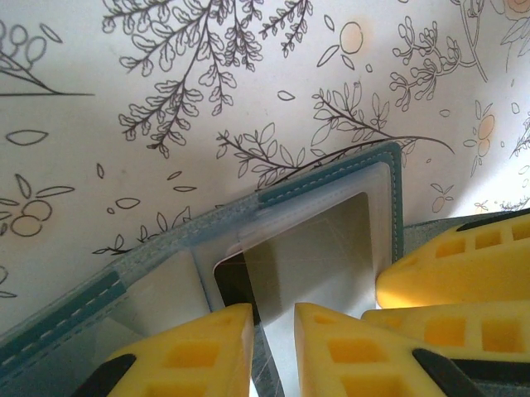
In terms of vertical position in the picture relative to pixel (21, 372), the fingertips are further up.
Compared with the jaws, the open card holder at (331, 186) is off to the right.
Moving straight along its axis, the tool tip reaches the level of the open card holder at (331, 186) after 1.0 in.
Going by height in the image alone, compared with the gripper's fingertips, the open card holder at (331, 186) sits higher.
